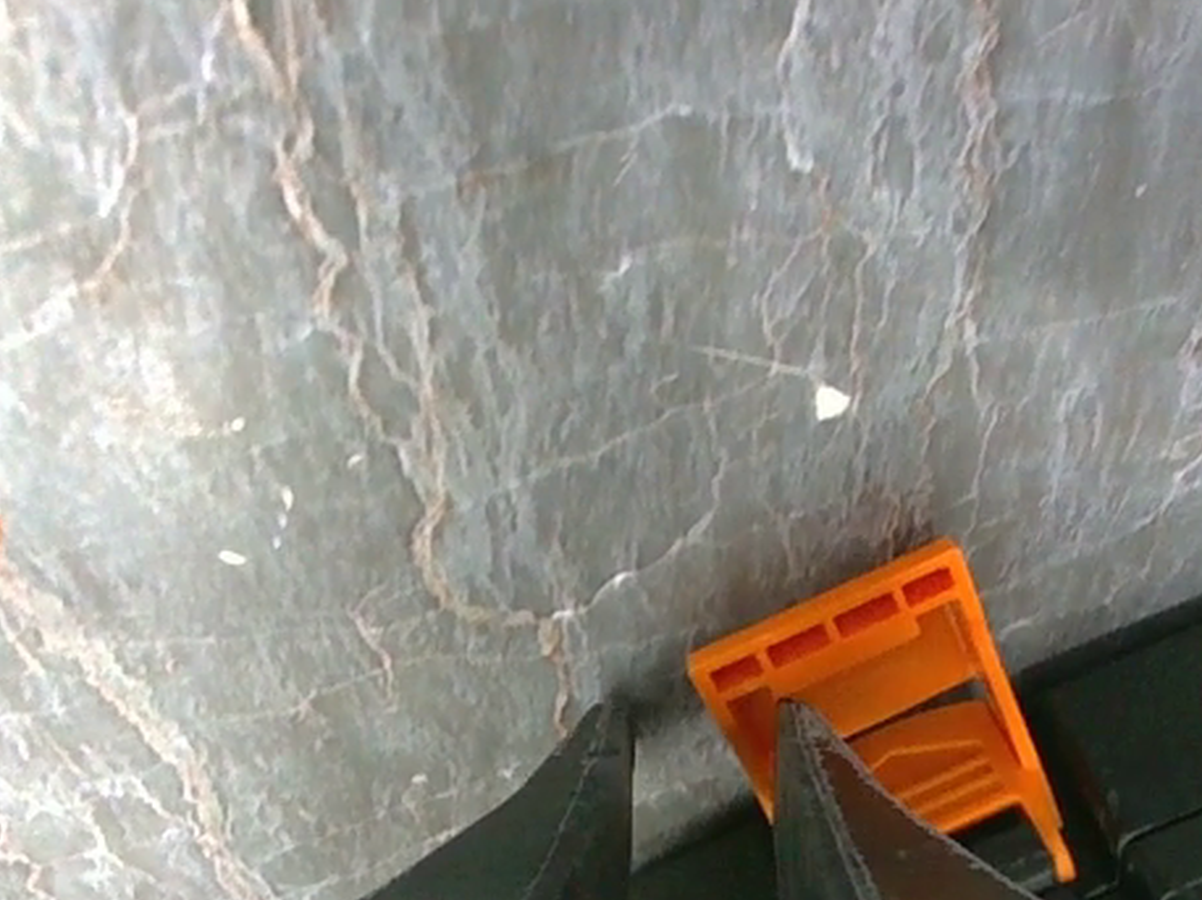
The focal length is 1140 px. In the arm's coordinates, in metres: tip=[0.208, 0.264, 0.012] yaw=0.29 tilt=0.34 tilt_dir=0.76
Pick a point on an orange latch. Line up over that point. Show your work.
Orange latch: pixel (883, 641)
Going straight down, the gripper lands at: (690, 694)
Offset right in the image ≈ 0.023 m
Offset up in the image ≈ 0.012 m
Image right, in the arm's axes = (cos(yaw), sin(yaw)) = (cos(0.29), sin(0.29)) = (0.958, 0.286)
Image up, in the arm's axes = (-sin(yaw), cos(yaw)) = (-0.286, 0.958)
Move = offset right × image right + offset up × image up = 0.023 × (0.958, 0.286) + 0.012 × (-0.286, 0.958) = (0.019, 0.018) m
Goal = tip + move = (0.208, 0.264) + (0.019, 0.018) = (0.227, 0.282) m
Length of the move = √(0.019² + 0.018²) = 0.026 m
Lined up before moving (within 0.02 m)? 0.026 ≥ 0.02, so no
